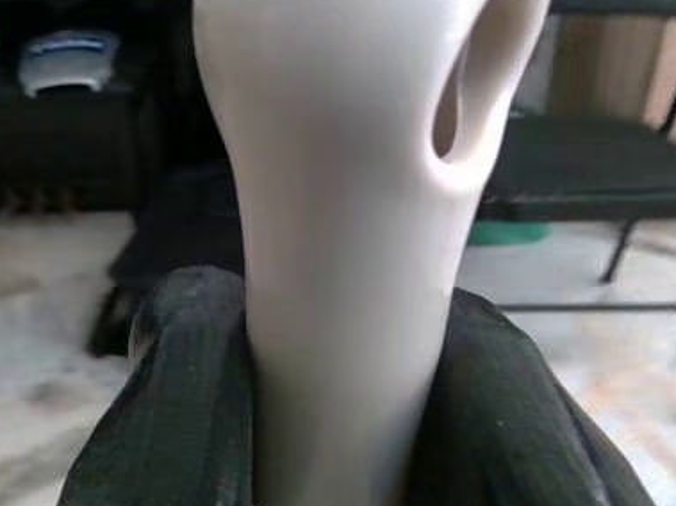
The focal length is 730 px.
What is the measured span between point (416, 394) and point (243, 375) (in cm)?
1.8

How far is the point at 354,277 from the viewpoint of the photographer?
0.064 metres

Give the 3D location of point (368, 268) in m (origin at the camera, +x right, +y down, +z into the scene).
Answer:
(0.003, 0.001, 0.064)

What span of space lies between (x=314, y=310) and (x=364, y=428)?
0.049 ft

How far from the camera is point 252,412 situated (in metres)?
0.074

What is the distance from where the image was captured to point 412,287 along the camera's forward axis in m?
0.067

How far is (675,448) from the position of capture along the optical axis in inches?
45.69

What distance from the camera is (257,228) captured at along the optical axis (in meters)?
0.066

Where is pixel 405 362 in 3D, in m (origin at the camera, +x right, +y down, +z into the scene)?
(0.006, 0.011, 0.071)

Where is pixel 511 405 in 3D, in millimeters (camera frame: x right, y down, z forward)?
(16, 15, 71)

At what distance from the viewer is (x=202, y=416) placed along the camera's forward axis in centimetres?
6.6

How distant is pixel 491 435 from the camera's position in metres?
0.069

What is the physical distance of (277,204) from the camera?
0.208 feet

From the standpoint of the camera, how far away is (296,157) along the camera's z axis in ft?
0.197

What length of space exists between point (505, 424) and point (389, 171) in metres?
0.027
